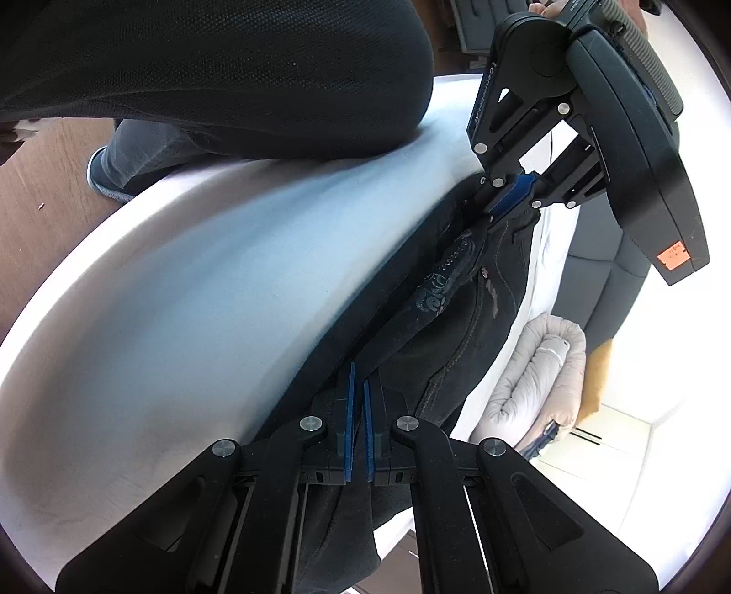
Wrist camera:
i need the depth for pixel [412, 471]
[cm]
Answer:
6.6 cm
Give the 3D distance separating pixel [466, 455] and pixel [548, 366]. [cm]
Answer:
140.0 cm
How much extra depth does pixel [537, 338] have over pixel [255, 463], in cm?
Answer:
119.5 cm
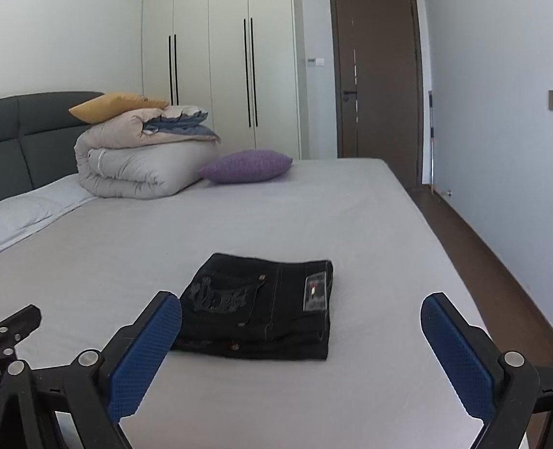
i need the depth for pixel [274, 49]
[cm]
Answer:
223.5 cm
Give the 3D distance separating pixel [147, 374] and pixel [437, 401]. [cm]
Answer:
35.1 cm
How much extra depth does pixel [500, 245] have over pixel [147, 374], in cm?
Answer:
137.3 cm
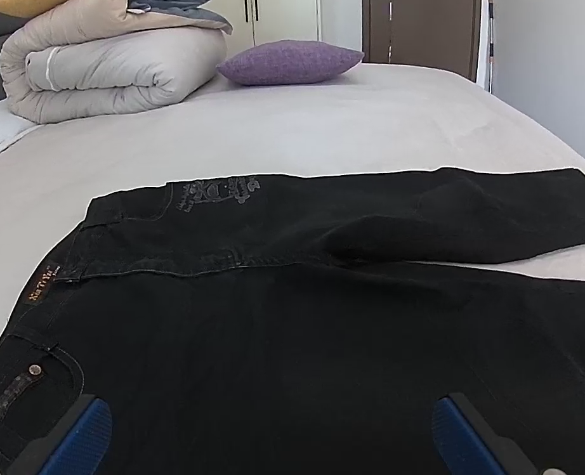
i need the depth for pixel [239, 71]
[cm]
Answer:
104.1 cm
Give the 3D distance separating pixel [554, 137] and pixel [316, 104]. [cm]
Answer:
57.5 cm
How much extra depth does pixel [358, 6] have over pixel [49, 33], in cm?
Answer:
156.1 cm
